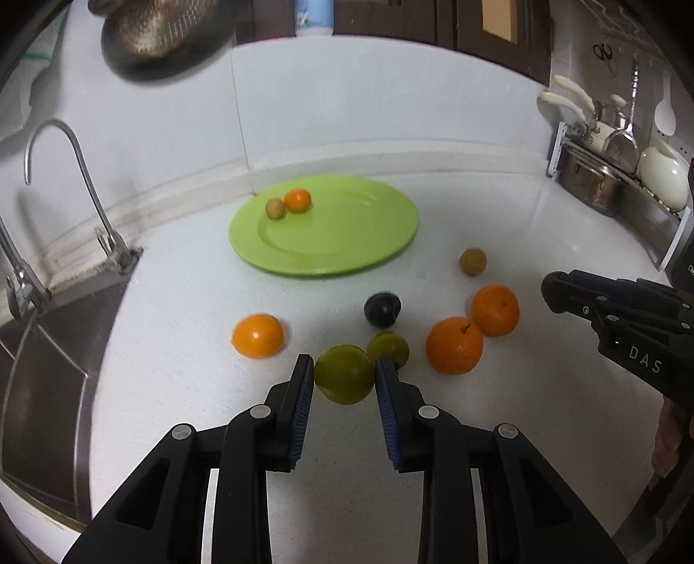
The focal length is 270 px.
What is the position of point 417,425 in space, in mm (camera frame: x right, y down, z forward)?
(22, 40, 72)

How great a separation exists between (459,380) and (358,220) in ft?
0.695

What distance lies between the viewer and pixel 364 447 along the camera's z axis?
0.141 metres

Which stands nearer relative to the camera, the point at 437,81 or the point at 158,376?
the point at 158,376

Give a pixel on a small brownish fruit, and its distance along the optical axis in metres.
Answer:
(473, 260), 0.229 metres

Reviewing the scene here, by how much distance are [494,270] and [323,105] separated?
0.331 metres

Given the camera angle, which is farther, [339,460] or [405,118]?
[405,118]

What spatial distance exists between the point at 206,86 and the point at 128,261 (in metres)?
0.278

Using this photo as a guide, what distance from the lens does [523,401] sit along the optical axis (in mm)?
149

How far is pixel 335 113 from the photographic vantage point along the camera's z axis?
0.342m

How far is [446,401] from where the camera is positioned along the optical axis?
0.520 ft

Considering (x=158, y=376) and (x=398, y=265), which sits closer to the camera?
(x=158, y=376)

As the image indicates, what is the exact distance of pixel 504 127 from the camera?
412 mm

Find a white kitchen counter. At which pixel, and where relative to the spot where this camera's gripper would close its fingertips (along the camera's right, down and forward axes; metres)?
[553,405], offset (0.158, 0.049, 0.011)

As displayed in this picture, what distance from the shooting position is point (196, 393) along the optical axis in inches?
6.50

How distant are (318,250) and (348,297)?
0.224 ft

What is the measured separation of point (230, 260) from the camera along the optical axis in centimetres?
27.2

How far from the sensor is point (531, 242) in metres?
0.285

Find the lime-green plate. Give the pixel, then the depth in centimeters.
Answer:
(369, 243), 26.6 centimeters

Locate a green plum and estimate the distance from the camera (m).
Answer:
[344, 373], 0.111 m

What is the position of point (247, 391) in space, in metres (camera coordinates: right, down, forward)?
(-0.067, 0.068, 0.168)

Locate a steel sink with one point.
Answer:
(52, 369)
